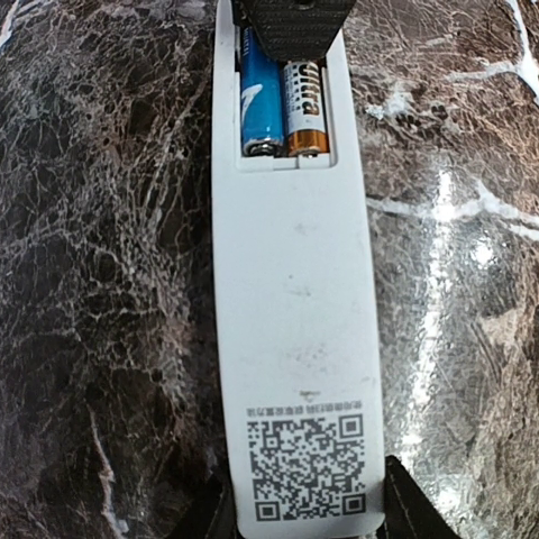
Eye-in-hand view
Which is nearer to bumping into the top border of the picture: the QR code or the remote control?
The remote control
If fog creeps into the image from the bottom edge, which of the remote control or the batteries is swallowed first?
The remote control
